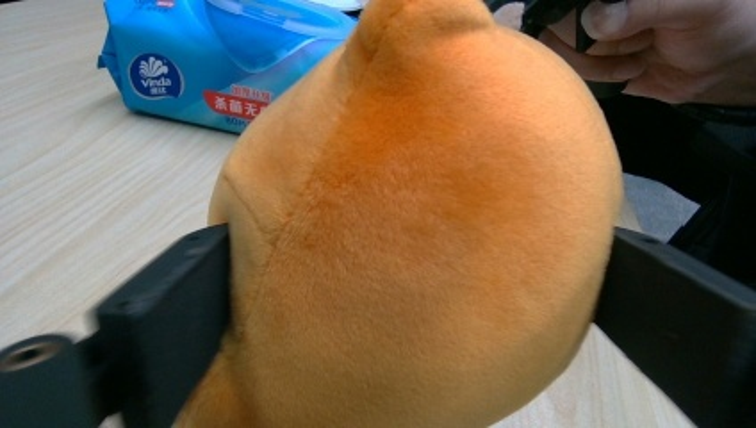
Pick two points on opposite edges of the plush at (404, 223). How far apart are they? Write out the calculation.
Actual size ≈ 8.4 cm
Opposite edges: (214, 196), (607, 253)
Size in the image = √((607 - 214)² + (253 - 196)²) = 397 px
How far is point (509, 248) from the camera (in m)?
0.069
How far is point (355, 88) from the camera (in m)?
0.071
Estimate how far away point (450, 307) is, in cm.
6.8
